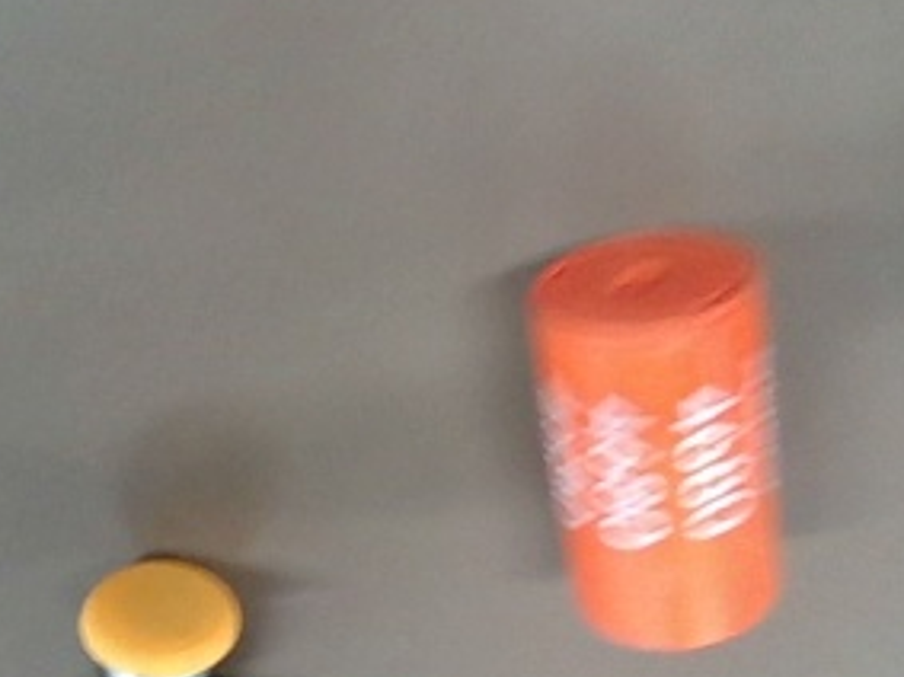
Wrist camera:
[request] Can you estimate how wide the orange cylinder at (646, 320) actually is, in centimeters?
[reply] It's about 4.6cm across.
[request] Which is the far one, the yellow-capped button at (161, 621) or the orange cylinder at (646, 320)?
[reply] The yellow-capped button, by depth.
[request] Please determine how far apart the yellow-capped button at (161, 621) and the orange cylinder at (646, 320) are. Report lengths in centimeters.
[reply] About 14.5cm, straight-line.
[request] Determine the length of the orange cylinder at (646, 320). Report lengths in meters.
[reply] Roughly 0.089m at its longest.
